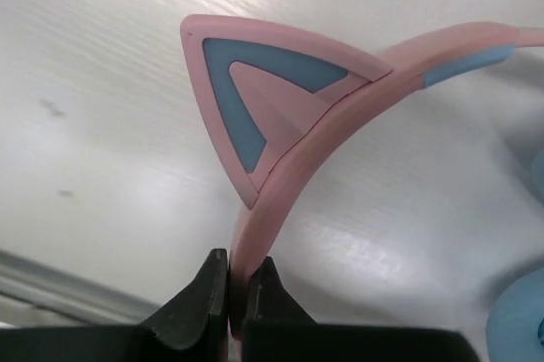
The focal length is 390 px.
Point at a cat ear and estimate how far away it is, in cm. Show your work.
Pixel: (267, 79)
Opposite edges: (201, 16), (310, 129)
Apparent size = √((310 − 201)² + (129 − 16)²) = 157 px
Actual size ≈ 4.1 cm
Depth = focal length × actual size ÷ apparent size = 390 × 4.1 ÷ 157 = 10.2 cm
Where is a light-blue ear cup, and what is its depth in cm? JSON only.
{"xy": [532, 323], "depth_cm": 17.3}
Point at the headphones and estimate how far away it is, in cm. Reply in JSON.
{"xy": [282, 91], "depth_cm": 10.5}
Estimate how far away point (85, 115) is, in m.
0.185
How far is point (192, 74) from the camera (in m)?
0.105
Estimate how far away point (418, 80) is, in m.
0.103
